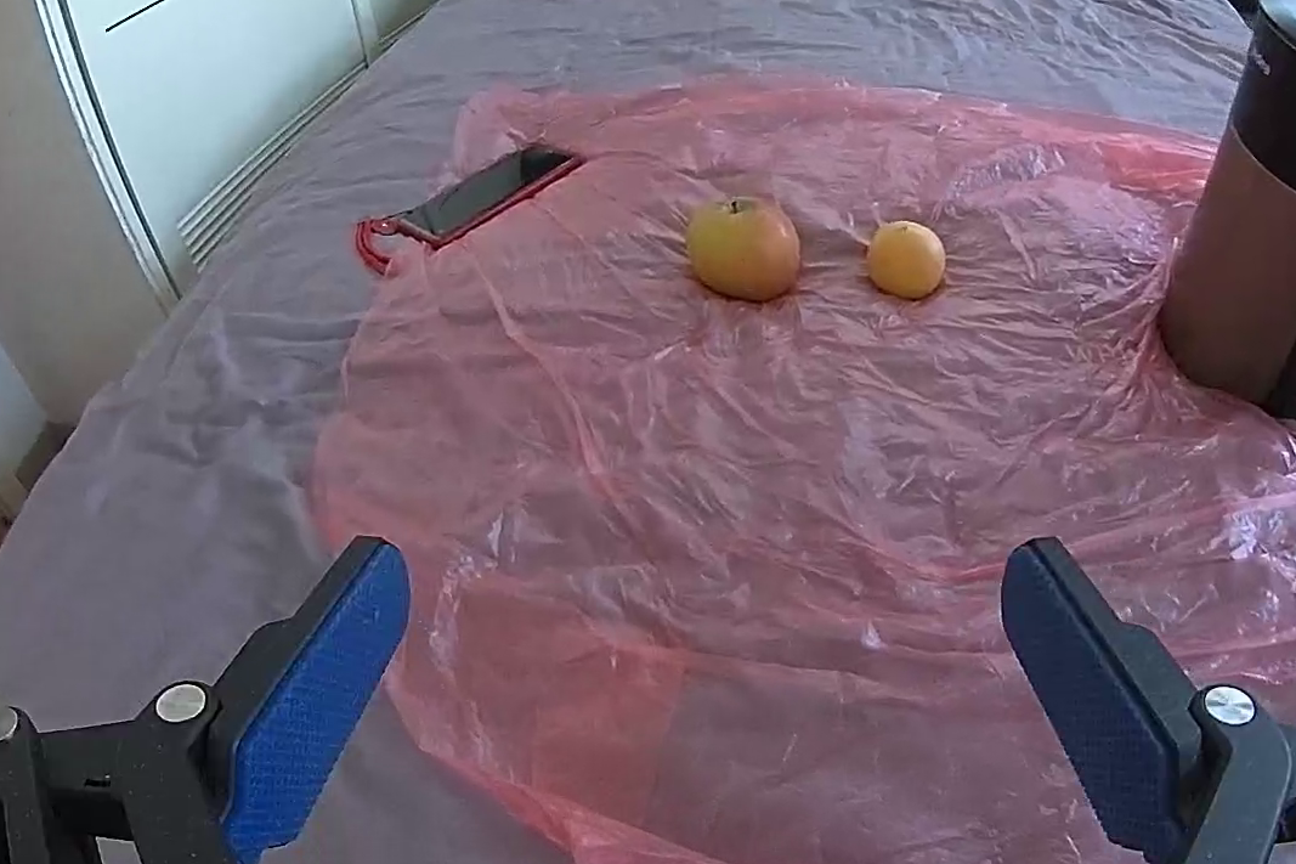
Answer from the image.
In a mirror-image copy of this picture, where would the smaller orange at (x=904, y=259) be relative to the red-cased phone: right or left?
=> left
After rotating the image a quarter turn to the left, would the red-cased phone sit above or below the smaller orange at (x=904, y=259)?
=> below
